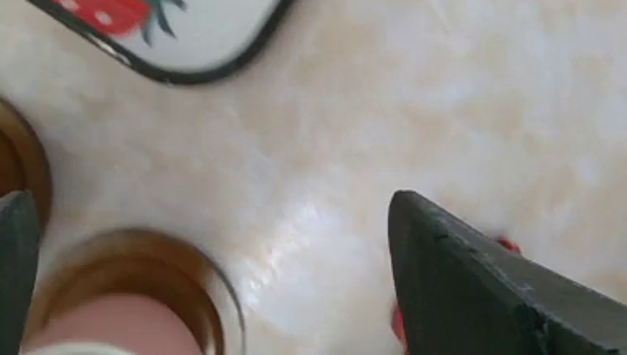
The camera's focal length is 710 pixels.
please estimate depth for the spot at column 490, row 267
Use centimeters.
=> 10.6 centimeters
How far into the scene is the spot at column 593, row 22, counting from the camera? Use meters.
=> 0.363 meters
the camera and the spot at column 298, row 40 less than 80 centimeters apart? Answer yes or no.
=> Yes
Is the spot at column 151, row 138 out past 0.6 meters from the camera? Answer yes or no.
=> No
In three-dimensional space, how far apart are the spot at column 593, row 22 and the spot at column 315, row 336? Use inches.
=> 8.2 inches
